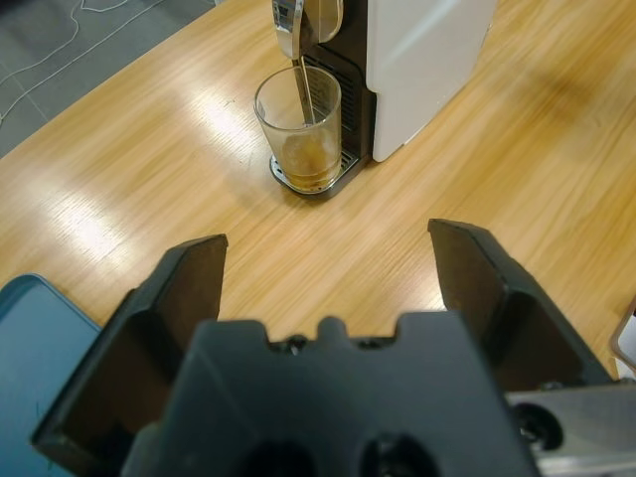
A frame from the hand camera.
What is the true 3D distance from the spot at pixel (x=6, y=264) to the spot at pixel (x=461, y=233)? around 46.9 centimeters
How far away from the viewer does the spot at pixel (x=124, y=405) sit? around 6.6 centimeters
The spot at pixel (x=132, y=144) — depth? around 37.5 centimeters
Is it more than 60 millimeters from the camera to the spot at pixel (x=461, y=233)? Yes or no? yes
